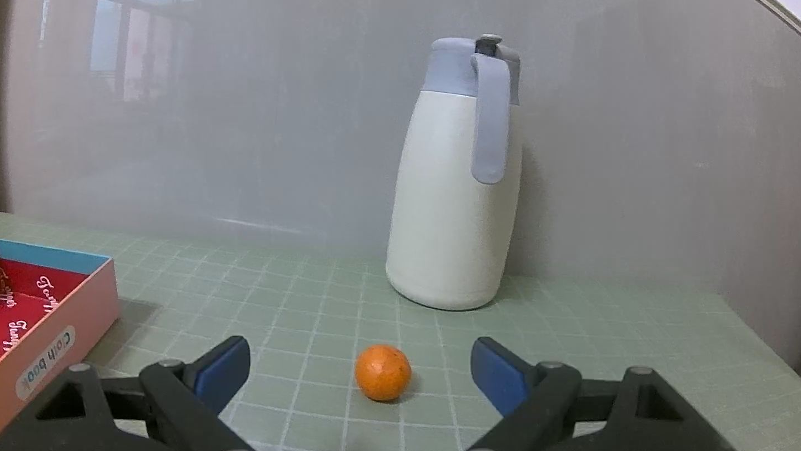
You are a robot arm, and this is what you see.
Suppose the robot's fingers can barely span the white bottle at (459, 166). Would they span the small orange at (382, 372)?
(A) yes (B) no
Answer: (A) yes
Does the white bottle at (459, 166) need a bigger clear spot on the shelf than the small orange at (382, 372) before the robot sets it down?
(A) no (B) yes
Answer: (B) yes
